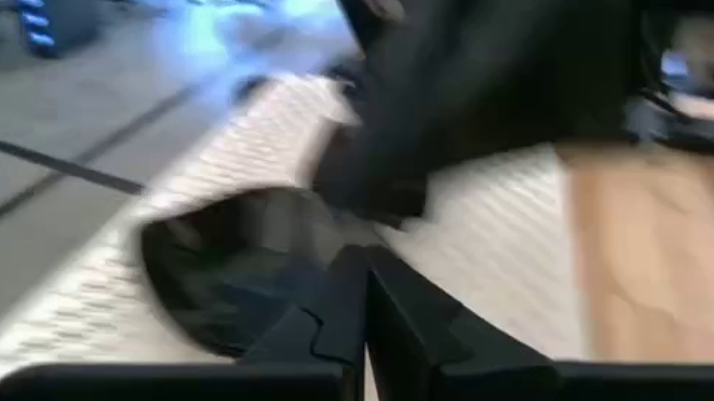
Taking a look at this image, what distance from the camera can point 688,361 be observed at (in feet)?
1.18

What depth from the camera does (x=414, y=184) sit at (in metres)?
0.13

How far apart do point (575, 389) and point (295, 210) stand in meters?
0.18

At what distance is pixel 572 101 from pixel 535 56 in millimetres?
17

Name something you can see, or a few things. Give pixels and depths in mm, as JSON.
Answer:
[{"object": "dark rounded dish", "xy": [233, 259], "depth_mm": 201}]

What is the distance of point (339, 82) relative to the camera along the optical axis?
31.1 centimetres

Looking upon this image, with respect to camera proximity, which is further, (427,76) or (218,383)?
(427,76)

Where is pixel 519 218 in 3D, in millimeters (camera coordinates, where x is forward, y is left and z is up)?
(256, -83, -9)

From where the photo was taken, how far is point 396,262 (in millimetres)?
98

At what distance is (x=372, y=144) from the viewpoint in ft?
0.40

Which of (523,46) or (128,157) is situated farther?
(128,157)

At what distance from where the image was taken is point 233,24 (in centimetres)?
359.4

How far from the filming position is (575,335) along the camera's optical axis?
0.643 ft

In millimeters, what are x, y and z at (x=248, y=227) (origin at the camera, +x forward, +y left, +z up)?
(210, 48, -12)

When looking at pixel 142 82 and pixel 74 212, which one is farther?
pixel 142 82

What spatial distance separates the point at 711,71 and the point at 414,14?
0.243 feet

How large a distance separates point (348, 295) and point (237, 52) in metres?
3.32

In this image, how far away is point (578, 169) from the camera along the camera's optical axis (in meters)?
0.56
